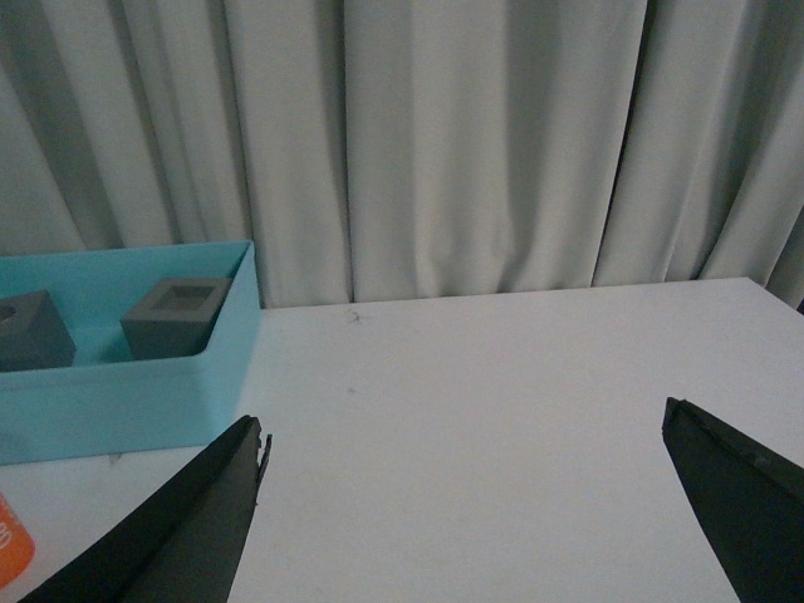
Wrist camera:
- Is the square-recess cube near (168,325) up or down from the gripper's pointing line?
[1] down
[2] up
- 1
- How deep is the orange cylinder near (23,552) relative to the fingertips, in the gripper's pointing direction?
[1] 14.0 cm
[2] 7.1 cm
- 1
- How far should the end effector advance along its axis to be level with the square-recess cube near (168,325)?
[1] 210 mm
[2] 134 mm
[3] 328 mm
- 3
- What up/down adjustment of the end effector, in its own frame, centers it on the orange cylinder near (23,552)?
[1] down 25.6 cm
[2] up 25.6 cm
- 1
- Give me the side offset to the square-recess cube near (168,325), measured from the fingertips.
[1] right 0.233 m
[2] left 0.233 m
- 2
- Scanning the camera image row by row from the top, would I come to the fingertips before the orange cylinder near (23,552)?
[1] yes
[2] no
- 1
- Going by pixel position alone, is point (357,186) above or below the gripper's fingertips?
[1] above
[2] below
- 1
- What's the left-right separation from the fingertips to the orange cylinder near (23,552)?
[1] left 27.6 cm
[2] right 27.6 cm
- 1
